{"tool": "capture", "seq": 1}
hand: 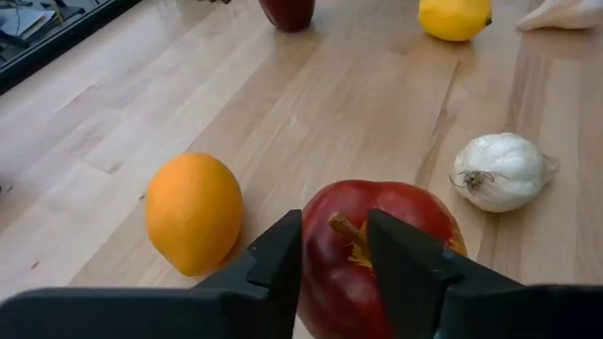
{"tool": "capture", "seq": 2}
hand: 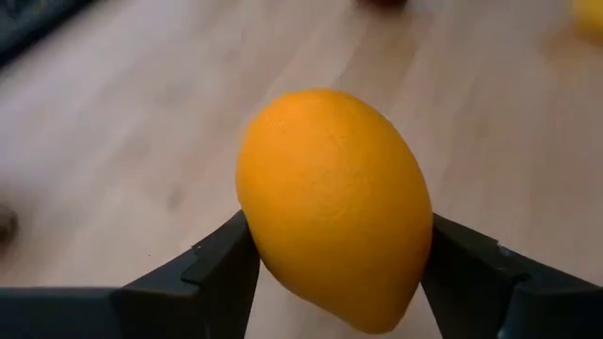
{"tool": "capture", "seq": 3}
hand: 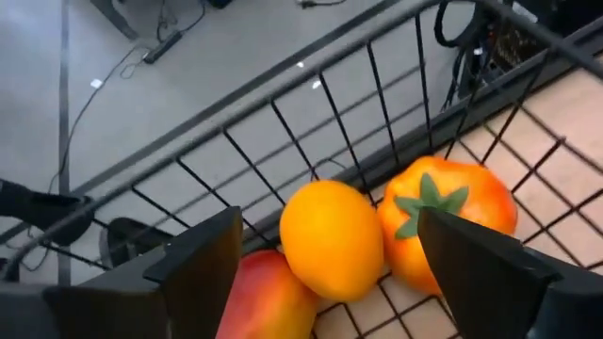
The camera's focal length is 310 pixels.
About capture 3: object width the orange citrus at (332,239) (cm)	6
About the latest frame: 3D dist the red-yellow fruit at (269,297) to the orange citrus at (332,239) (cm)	5
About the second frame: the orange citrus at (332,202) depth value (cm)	7
